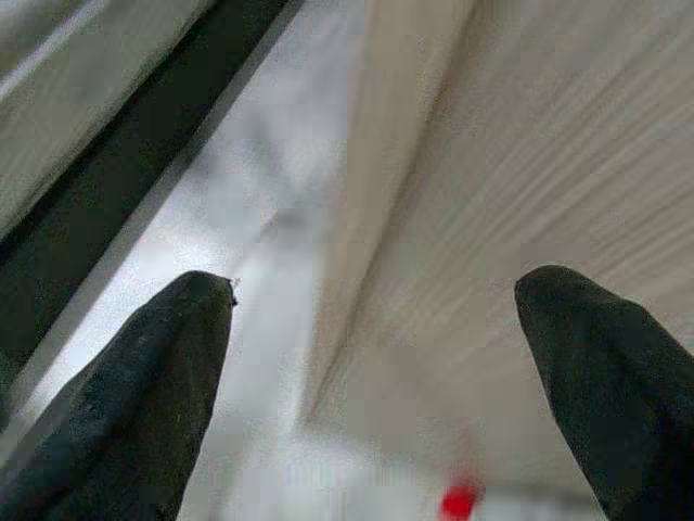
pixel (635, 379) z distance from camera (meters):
0.06
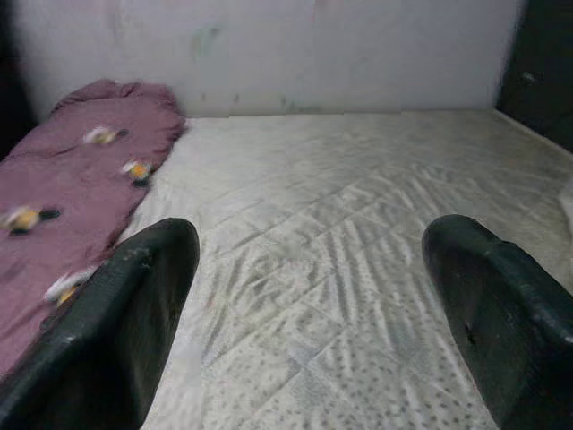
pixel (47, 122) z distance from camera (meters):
1.19
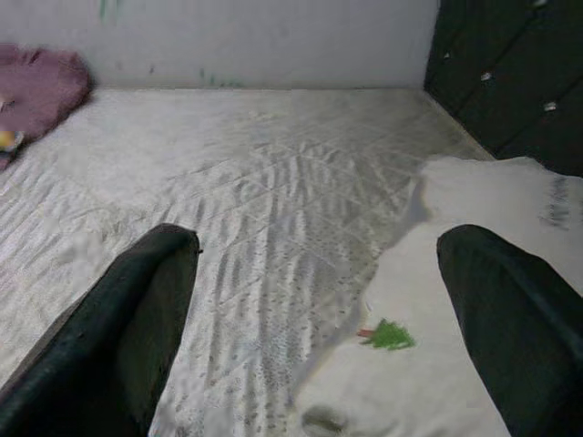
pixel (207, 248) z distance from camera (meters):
0.66
